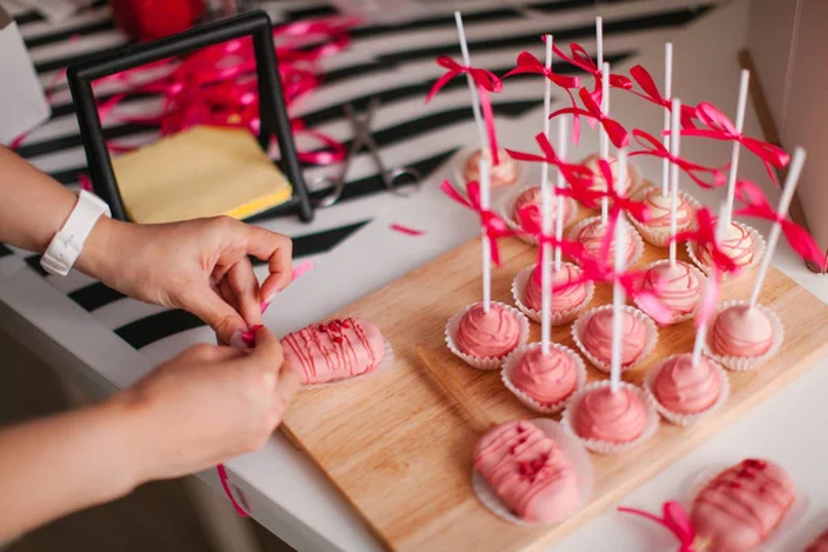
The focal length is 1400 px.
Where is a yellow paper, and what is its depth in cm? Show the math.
Location: (199, 177)
Edge pixels: (117, 181), (282, 174)
Span in the image = √((282 − 117)² + (181 − 174)²) = 165 px
Actual span ≈ 9.6 cm
Depth = focal length × actual span / span in the image = 1400 × 9.6 / 165 = 81.5 cm
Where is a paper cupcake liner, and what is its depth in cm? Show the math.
Location: (567, 450)
Edge pixels: (483, 505), (585, 450)
Span in the image = √((585 − 483)² + (505 − 450)²) = 116 px
Actual span ≈ 5.4 cm
Depth = focal length × actual span / span in the image = 1400 × 5.4 / 116 = 65.2 cm
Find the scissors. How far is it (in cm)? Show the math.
Location: (373, 151)
Edge pixels: (336, 202), (374, 97)
Span in the image = √((374 − 336)² + (202 − 97)²) = 112 px
Actual span ≈ 6.8 cm
Depth = focal length × actual span / span in the image = 1400 × 6.8 / 112 = 85.0 cm
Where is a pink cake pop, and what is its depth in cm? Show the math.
Location: (529, 472)
Edge pixels: (486, 432), (570, 514)
Span in the image = √((570 − 486)² + (514 − 432)²) = 117 px
Actual span ≈ 5.3 cm
Depth = focal length × actual span / span in the image = 1400 × 5.3 / 117 = 63.4 cm
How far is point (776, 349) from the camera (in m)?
0.687
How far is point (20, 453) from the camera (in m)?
0.593
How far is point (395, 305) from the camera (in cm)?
74.6
